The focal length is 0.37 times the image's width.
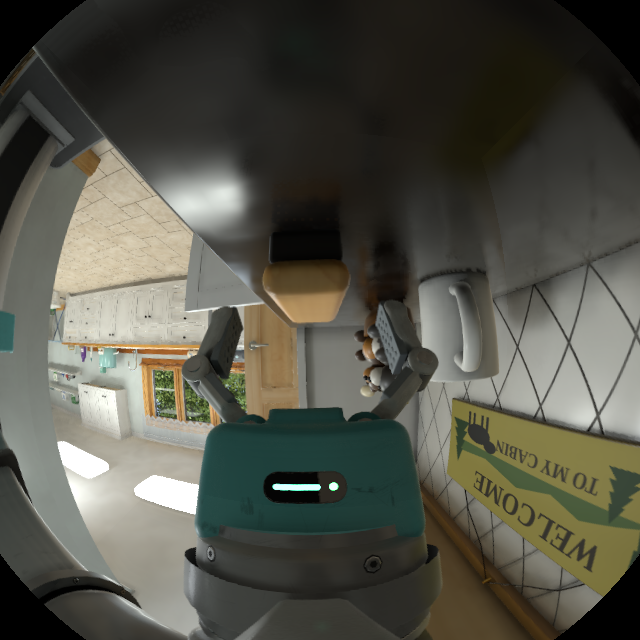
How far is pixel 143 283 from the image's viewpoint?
8.693 feet

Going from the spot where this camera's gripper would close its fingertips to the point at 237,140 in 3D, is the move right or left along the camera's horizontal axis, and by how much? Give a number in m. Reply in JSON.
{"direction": "left", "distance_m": 0.020}

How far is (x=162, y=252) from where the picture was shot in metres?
1.957

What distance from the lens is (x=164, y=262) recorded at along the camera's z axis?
219.7cm

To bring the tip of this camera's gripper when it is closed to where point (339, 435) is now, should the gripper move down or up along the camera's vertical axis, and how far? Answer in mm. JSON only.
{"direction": "down", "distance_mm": 32}

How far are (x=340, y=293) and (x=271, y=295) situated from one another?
0.112 feet

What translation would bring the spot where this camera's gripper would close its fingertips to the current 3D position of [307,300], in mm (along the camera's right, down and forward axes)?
(-1, -7, 7)

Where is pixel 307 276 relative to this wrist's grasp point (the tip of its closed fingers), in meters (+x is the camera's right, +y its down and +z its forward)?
(0.000, -0.017, -0.011)

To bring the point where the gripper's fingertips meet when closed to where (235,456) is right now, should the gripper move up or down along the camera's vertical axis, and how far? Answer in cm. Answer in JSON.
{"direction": "down", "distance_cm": 3.7}

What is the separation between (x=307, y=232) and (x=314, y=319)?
0.094 metres

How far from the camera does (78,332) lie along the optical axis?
96.12 inches

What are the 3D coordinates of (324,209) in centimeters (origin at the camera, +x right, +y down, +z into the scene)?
(0.2, -5.1, 10.1)

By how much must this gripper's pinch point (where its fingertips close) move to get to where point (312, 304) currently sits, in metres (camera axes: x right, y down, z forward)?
(0.002, -0.006, 0.018)

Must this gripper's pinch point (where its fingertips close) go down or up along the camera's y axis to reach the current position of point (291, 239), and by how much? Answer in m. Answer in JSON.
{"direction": "up", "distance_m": 0.038}

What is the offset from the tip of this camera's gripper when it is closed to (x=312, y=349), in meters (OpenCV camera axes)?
(-0.013, 0.078, 0.481)

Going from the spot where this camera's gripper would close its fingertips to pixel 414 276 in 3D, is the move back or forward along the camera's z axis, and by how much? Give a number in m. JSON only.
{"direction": "forward", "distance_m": 0.084}

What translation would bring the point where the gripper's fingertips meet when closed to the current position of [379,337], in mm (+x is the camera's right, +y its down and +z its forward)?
(84, 26, 185)

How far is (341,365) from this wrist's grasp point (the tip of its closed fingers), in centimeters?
49.5

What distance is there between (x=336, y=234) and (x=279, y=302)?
48 mm

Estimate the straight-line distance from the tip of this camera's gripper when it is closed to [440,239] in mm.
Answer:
93
